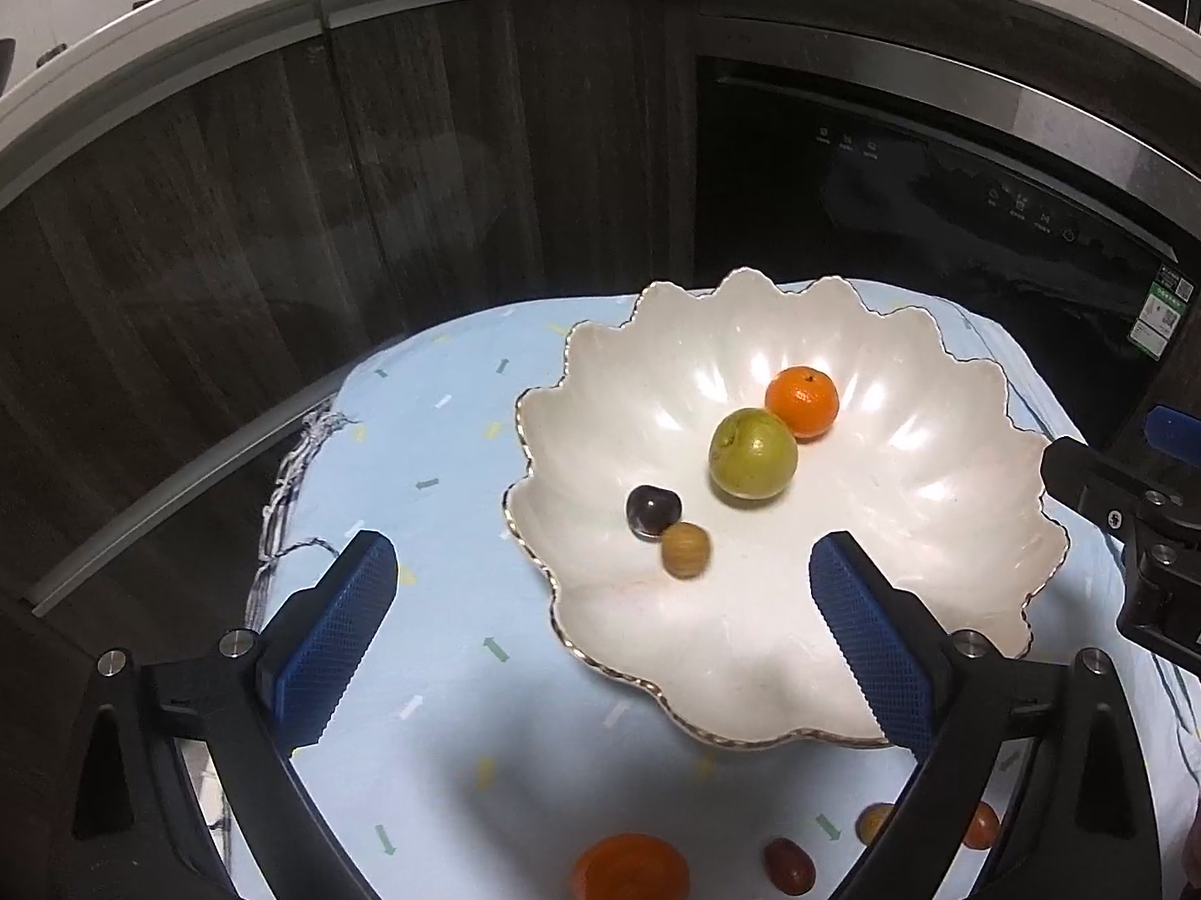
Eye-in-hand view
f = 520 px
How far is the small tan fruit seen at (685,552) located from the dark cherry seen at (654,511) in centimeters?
Best guess: 3.0 cm.
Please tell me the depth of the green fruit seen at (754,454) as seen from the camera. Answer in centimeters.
Depth: 25.0 cm.
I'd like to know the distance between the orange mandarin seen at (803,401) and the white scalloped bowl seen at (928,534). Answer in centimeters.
Estimated: 10.9 cm.
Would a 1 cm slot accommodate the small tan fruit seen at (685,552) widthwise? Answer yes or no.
no
